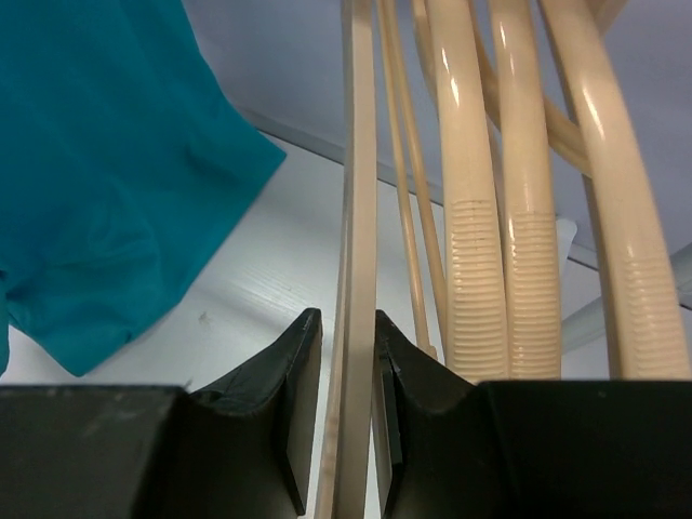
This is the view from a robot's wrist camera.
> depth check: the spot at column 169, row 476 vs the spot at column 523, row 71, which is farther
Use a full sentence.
In this photo, of the spot at column 169, row 476 and the spot at column 523, row 71, the more distant one is the spot at column 523, row 71.
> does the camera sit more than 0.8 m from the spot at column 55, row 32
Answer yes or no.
No.
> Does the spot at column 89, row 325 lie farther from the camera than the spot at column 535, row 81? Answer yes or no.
Yes.
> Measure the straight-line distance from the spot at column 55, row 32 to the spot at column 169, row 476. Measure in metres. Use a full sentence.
The distance of the spot at column 55, row 32 from the spot at column 169, row 476 is about 0.416 m.
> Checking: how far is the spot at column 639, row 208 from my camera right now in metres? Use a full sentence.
The depth of the spot at column 639, row 208 is 0.098 m.
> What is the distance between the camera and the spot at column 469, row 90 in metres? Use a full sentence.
The z-distance from the camera to the spot at column 469, row 90 is 0.114 m.
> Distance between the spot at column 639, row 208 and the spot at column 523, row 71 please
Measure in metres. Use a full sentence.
distance from the spot at column 639, row 208 to the spot at column 523, row 71 is roughly 0.047 m
